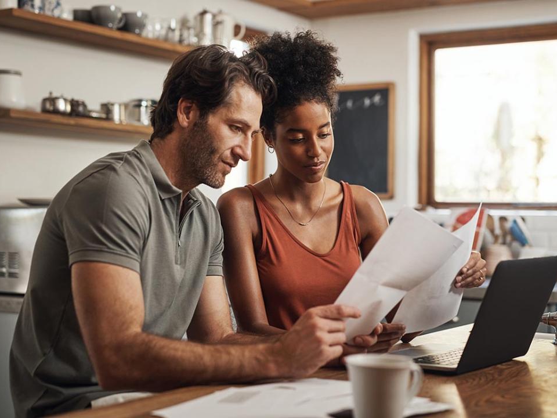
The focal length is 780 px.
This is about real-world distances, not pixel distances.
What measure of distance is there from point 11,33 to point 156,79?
3.16ft

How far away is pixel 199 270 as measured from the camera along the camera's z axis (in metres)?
1.71

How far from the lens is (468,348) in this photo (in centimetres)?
147

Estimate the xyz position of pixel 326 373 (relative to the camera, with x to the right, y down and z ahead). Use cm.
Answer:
(9, 30, 145)

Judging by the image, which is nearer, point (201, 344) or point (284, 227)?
point (201, 344)

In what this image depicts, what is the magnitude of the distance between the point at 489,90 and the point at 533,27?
475mm

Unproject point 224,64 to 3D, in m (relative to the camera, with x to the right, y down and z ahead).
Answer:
(-0.12, -0.31, 1.70)

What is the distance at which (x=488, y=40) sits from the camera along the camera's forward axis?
17.0 ft

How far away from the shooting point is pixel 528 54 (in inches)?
200

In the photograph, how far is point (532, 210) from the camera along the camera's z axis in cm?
497

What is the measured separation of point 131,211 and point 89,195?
8cm

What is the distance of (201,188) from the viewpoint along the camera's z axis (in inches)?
176

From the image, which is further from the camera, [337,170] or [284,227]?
[337,170]

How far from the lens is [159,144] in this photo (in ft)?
5.73

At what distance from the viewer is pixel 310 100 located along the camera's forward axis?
1916 mm

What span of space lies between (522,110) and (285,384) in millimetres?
4170

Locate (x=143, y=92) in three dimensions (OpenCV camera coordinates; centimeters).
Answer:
(-74, -64, 429)

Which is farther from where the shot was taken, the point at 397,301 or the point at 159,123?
the point at 159,123

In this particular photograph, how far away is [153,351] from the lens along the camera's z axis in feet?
4.33

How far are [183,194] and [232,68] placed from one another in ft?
0.97

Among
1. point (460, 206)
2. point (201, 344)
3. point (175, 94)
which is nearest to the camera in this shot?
point (201, 344)

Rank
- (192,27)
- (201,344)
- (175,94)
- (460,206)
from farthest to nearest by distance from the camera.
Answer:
(460,206) → (192,27) → (175,94) → (201,344)

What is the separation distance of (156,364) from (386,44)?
432cm
